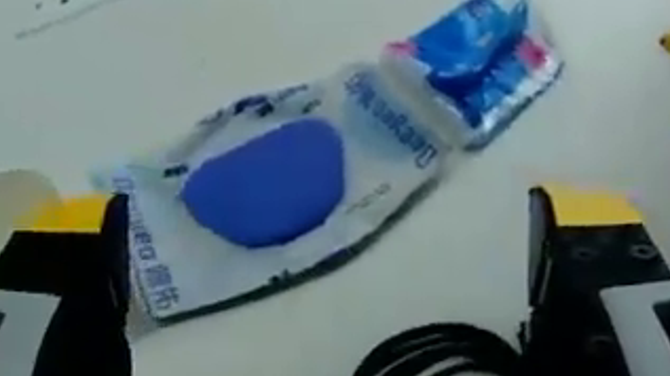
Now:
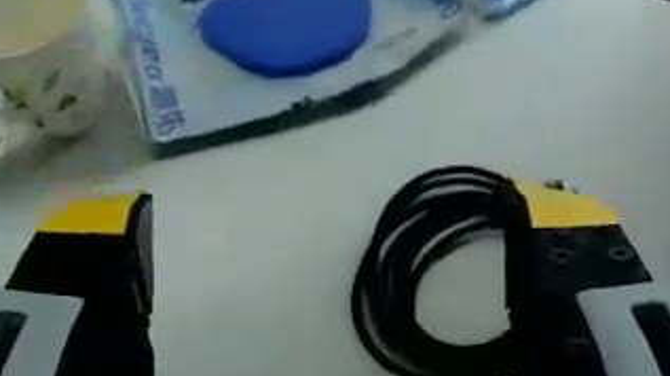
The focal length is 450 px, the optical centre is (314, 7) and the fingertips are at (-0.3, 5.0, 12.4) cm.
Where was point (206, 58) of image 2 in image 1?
[192, 232]
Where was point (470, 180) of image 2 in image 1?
[441, 339]
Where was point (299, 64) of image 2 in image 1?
[277, 232]
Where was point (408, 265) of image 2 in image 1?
out of view
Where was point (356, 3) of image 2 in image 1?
[328, 161]
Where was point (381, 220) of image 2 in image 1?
out of view
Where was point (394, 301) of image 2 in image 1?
out of view
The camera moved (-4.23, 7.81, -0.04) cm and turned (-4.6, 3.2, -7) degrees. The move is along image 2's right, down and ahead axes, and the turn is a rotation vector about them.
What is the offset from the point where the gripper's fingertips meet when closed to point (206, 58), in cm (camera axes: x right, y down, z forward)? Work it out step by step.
In image 1: (192, 232)
Lens distortion: too large to triangulate
Estimated depth: about 24.4 cm
Right of the camera = (x - centre x) * depth / focal length = (206 - 314) * 24.4 / 450 = -5.9 cm
Down from the camera = (y - centre y) * depth / focal length = (58 - 7) * 24.4 / 450 = 2.8 cm
Offset = (right, down, depth) - fingertips = (-5.9, 2.8, 24.4) - (-0.3, 5.0, 12.4) = (-5.6, -2.2, 12.0) cm
Would closing now pinch that exact spot? no
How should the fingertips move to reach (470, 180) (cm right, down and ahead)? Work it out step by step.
In image 1: (441, 339)
Lens distortion: too large to triangulate
Estimated depth: about 20.3 cm
Right of the camera: about 7.8 cm
Down from the camera: about 8.7 cm
Offset = (right, down, depth) - fingertips = (7.8, 8.7, 20.3) - (-0.3, 5.0, 12.4) = (8.1, 3.7, 7.9) cm
Would closing now pinch that exact spot? no
